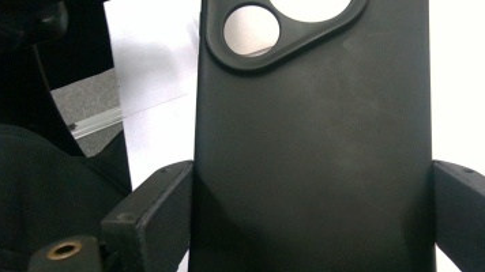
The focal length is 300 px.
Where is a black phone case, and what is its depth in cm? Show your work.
Pixel: (312, 223)
Edges: (195, 163), (429, 163)
Apparent span = 429 - 195 = 234 px
Real span: about 6.4 cm
Distance from the camera = focal length * real span / apparent span = 300 * 6.4 / 234 = 8.2 cm
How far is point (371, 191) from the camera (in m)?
0.077
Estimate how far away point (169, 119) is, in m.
0.281
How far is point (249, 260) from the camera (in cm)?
7.7
